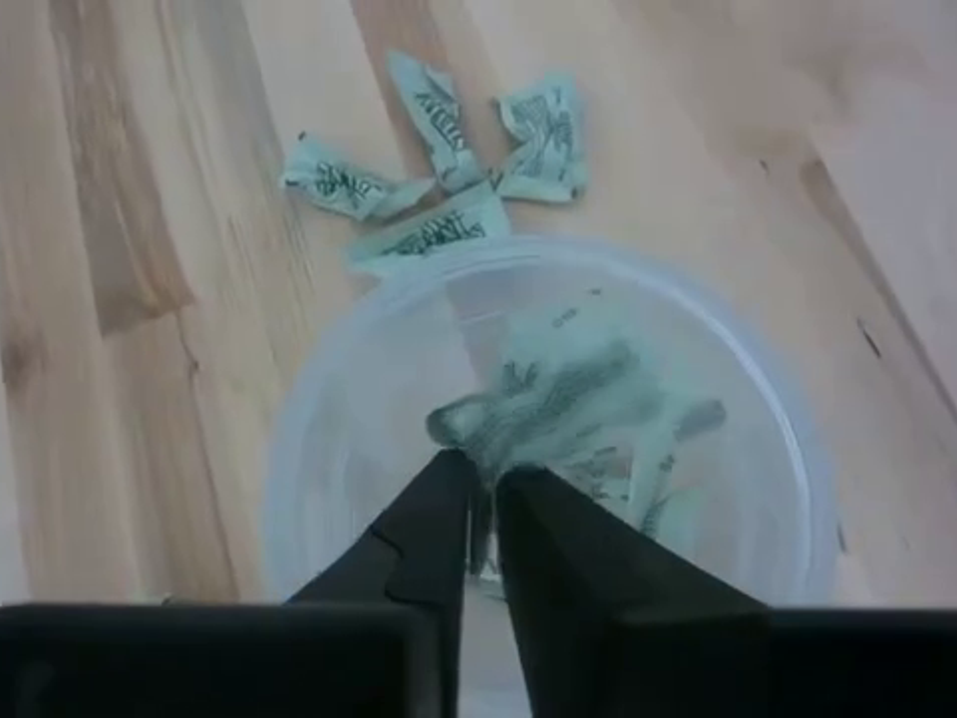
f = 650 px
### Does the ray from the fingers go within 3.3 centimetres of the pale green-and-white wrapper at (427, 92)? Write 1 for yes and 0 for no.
0

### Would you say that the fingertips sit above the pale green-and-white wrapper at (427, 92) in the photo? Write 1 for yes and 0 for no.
0.

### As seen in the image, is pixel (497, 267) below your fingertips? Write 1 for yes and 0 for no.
0.

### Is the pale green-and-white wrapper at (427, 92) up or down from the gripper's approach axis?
You'd move up.

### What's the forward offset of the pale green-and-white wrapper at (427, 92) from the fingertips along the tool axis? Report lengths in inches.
Estimated 6.2 inches.

